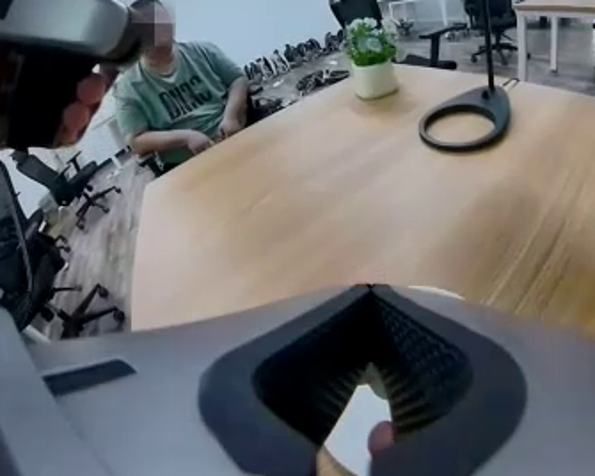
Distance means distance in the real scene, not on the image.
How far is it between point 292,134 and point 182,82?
809mm

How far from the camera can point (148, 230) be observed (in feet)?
1.68

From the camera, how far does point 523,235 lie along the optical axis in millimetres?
202

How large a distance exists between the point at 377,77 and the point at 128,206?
2.87 meters

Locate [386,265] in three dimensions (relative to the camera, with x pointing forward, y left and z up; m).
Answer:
(0.261, -0.086, -0.030)

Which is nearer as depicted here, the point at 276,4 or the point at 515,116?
the point at 515,116

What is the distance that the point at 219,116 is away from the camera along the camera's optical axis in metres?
1.12

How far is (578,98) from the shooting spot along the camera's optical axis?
0.25 metres

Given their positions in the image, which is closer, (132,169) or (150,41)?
(150,41)

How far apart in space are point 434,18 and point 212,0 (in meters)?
4.02

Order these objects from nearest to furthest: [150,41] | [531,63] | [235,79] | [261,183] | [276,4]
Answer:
[261,183] < [150,41] < [235,79] < [531,63] < [276,4]

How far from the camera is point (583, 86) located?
1066mm

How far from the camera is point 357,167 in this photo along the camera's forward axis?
0.38 m

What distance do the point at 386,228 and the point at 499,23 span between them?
9.957 feet

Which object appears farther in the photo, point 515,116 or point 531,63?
point 531,63

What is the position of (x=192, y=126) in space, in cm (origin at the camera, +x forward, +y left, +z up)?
(108.9, 46.9, 44.5)

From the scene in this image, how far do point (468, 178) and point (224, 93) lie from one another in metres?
1.17

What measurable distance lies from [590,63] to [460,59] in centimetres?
149.3

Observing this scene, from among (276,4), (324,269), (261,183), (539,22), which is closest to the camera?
(324,269)

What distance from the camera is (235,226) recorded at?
0.41 m

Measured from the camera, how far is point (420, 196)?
0.29 metres

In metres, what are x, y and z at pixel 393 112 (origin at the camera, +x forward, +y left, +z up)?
(0.450, -0.180, 0.239)

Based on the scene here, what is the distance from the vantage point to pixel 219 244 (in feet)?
1.30
